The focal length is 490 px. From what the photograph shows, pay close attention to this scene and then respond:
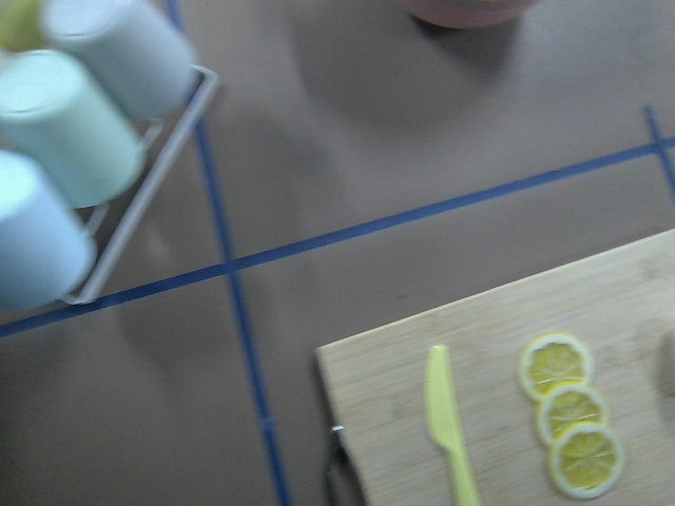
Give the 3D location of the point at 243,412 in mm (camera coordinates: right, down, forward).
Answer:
(-78, 130, 406)

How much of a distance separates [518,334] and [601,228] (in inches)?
5.02

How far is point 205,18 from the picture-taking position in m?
0.464

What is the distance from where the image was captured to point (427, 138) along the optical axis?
1.467 ft

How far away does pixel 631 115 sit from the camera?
0.453 metres

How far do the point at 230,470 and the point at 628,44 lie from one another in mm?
526

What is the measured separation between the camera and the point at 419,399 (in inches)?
15.53

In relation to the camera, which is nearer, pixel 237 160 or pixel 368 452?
pixel 368 452

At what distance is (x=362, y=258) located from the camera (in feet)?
1.407

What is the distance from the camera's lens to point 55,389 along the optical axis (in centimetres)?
40.6

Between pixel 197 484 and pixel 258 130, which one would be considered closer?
pixel 197 484

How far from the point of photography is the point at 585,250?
43.2 centimetres

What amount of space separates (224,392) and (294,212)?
0.540ft

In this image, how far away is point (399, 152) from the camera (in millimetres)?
445

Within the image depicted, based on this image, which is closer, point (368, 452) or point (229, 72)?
point (368, 452)

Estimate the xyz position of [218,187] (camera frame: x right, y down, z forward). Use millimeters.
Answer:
(-106, -61, 437)

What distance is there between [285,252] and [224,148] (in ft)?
0.364

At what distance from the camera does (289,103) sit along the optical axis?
0.451 m

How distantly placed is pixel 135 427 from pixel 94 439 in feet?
0.112

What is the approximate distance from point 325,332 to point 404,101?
223 mm

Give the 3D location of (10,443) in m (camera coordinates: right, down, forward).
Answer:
(-0.268, 0.153, 0.398)
